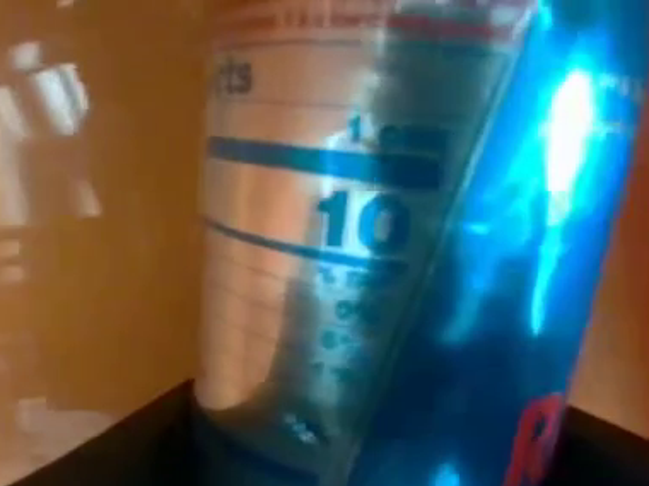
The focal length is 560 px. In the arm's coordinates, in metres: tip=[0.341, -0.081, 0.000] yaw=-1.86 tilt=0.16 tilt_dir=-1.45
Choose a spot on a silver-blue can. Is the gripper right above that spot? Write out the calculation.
Silver-blue can: at (410, 292)
Where the gripper would land: (356, 401)
Gap right in the picture ≈ -0.005 m, ignoring height (the point only appears right of the landing spot because of the viewpoint)
Gap up in the picture ≈ 0.033 m
Picture right, in the arm's axes = (cos(yaw), sin(yaw)) = (cos(-1.86), sin(-1.86)) = (-0.285, -0.958)
Picture up, in the arm's axes = (-sin(yaw), cos(yaw)) = (0.958, -0.285)
Move = gap right × picture right + gap up × picture up = -0.005 × (-0.285, -0.958) + 0.033 × (0.958, -0.285) = (0.033, -0.005) m
Goal = tip + move = (0.341, -0.081) + (0.033, -0.005) = (0.374, -0.086) m
Distance to move = √(0.033² + (-0.005)²) = 0.033 m
Lined up (within 0.02 m)? 0.033 ≥ 0.02, so no
